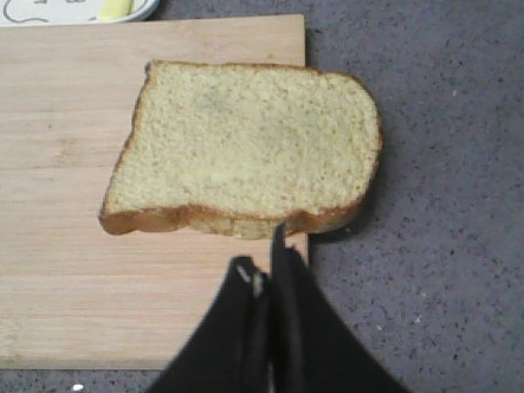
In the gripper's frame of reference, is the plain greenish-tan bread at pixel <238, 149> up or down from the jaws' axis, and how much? down: 4.5 centimetres
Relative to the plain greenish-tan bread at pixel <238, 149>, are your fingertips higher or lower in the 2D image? lower
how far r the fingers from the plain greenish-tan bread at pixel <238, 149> 20.1 centimetres
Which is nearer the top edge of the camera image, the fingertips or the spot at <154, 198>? the spot at <154, 198>
